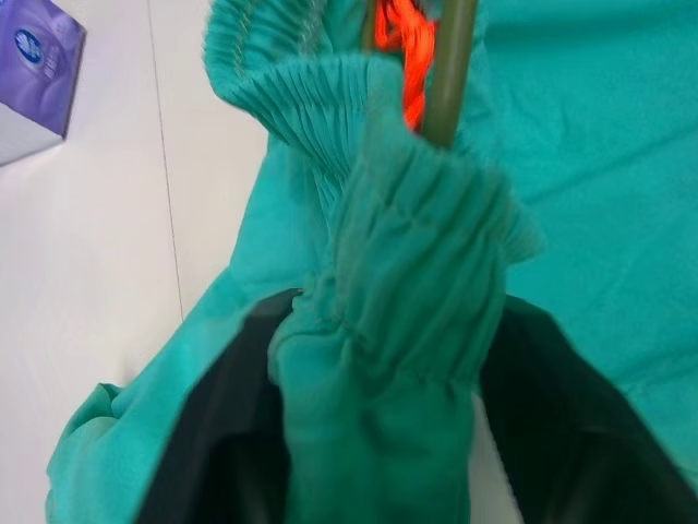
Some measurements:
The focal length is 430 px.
pixel column 416, row 294 camera distance - 6.1 cm
pixel column 290, row 471 or pixel column 53, row 35 farther away - pixel column 53, row 35
more distant: pixel column 537, row 343 or pixel column 299, row 135 - pixel column 299, row 135
pixel column 468, row 308 distance from lens - 6.3 cm
depth to pixel column 361, row 301 - 6.1 cm
spatial distance pixel column 290, row 471 to pixel column 537, row 343 - 4.0 cm
